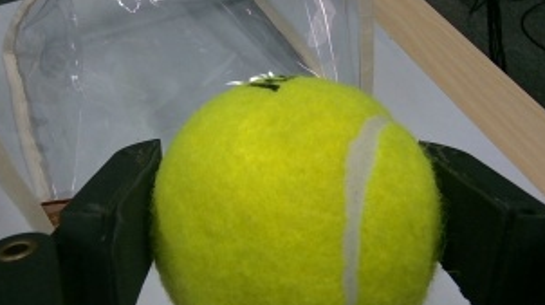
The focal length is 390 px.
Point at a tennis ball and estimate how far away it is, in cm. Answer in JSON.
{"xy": [296, 197], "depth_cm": 6.8}
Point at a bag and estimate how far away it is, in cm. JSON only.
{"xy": [89, 27], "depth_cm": 37.3}
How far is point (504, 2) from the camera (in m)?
1.439
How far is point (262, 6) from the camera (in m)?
0.401
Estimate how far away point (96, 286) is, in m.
0.069
